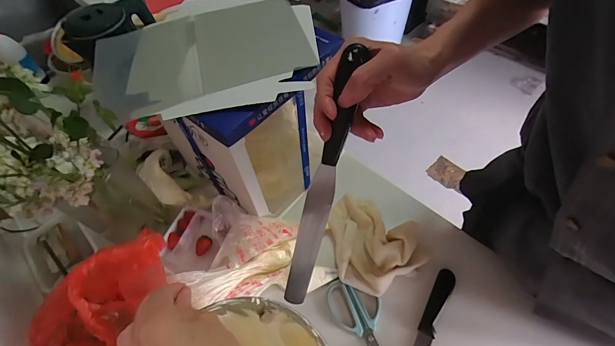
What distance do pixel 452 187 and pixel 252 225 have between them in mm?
1261

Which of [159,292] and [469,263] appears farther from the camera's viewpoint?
[469,263]

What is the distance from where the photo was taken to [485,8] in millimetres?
344

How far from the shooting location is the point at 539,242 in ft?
1.438

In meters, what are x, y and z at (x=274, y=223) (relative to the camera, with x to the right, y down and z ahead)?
(-0.063, 0.097, 0.621)

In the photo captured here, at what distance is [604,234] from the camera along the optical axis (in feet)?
0.904

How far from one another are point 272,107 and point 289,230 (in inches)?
9.86

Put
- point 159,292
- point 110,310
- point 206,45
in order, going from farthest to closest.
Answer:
point 206,45
point 110,310
point 159,292

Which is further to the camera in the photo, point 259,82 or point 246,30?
point 246,30

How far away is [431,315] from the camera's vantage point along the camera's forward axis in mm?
552

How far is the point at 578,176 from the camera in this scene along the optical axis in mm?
266

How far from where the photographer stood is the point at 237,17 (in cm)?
60.9

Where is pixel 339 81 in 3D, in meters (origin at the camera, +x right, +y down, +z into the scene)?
(0.031, -0.089, 0.316)

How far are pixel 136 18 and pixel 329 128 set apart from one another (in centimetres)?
79.2

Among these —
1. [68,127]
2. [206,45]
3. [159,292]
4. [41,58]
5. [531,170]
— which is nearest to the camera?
[159,292]

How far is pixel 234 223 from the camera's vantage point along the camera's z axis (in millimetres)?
623

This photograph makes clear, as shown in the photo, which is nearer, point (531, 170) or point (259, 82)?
point (531, 170)

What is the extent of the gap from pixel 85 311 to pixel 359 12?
196.2cm

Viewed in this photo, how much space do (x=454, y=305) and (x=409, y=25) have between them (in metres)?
2.064

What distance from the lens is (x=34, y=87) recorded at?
437 millimetres

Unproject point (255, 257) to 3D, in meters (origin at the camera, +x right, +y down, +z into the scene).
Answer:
(-0.095, 0.154, 0.591)

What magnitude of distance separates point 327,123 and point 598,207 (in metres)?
0.238

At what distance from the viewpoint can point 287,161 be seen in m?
0.702
